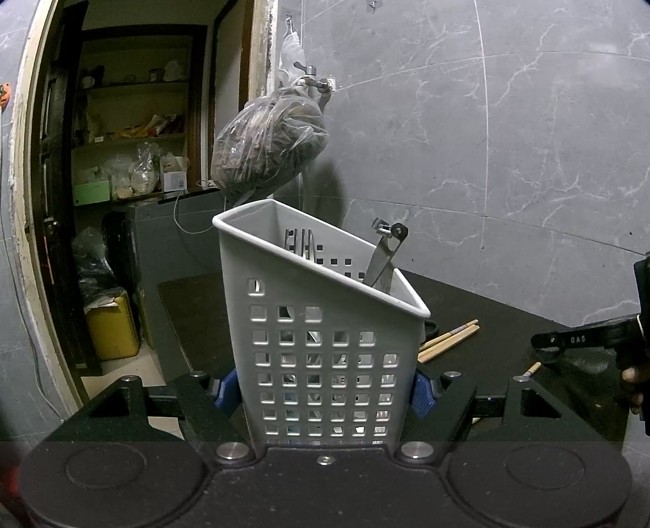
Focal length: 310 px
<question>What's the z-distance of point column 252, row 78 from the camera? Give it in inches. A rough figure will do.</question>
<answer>32 in</answer>
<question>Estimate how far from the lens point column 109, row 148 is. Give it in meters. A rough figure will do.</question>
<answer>1.49 m</answer>
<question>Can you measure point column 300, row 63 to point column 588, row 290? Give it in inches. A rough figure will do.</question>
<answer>33 in</answer>
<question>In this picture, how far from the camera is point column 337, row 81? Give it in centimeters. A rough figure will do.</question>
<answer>74 cm</answer>
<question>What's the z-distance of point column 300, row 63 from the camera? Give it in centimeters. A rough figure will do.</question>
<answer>74 cm</answer>
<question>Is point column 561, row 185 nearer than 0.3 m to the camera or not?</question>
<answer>no</answer>
